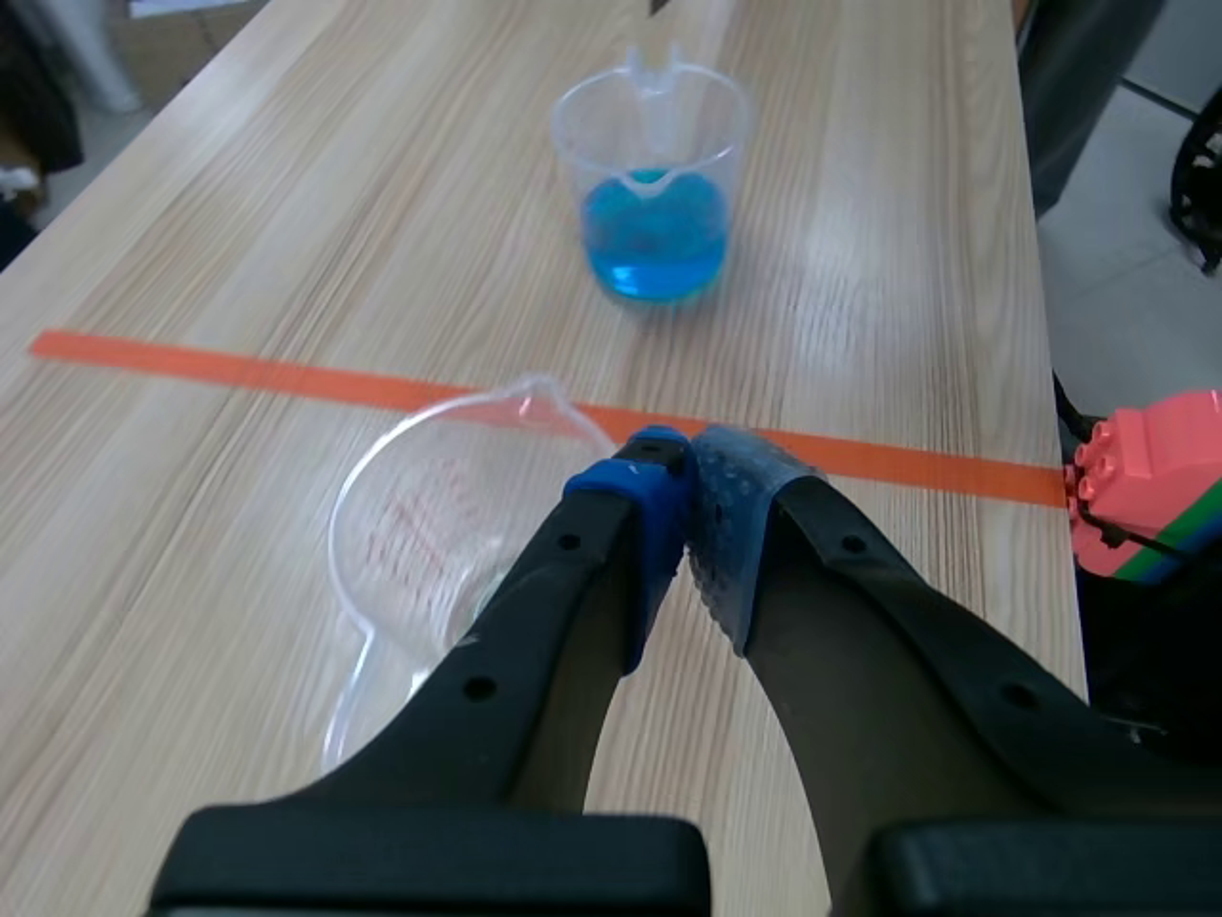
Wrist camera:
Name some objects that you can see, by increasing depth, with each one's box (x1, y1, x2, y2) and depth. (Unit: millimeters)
orange tape strip: [31, 331, 1064, 508]; 321 mm
clear plastic measuring cup: [323, 376, 613, 770]; 331 mm
clear plastic measuring cup: [552, 50, 752, 300]; 404 mm

